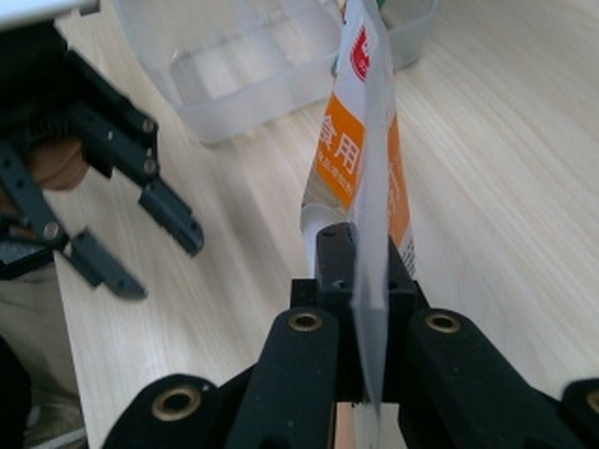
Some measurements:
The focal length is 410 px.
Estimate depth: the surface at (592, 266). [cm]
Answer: 25.6
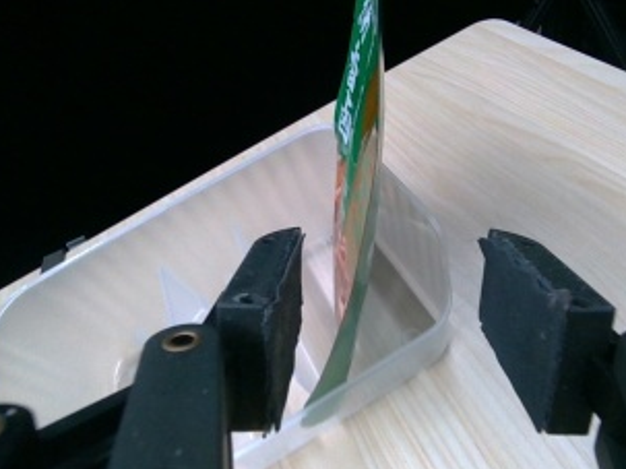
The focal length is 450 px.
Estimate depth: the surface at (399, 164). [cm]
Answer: 37.6
